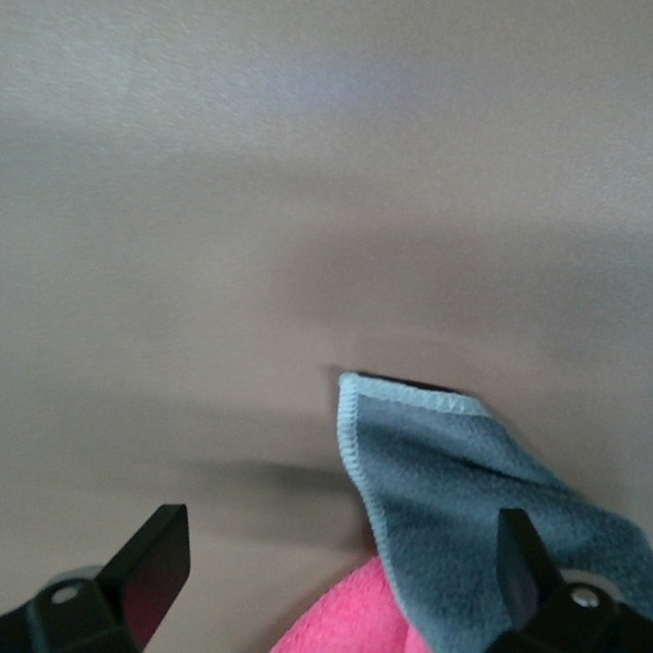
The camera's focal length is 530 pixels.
left/right + up/down from the gripper's centerline to the towel at (431, 463)
Answer: 0.027 metres right, 0.015 metres up
What is the forward (approach-axis) distance from the jaw tips to the towel at (431, 463)?
Answer: Roughly 0.010 metres
